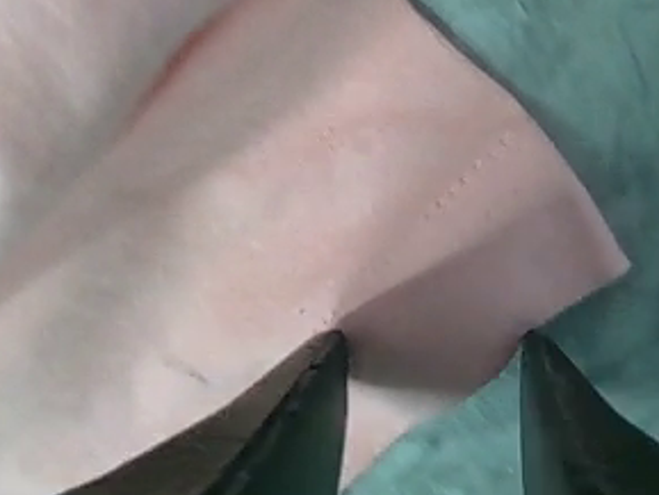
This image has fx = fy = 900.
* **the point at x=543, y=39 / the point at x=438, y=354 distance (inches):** 2.2
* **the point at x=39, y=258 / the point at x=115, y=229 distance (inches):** 0.6
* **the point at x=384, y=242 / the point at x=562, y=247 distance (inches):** 1.1
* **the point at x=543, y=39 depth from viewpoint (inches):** 4.9
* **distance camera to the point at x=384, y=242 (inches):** 5.6
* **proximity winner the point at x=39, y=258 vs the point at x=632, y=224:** point at x=632, y=224
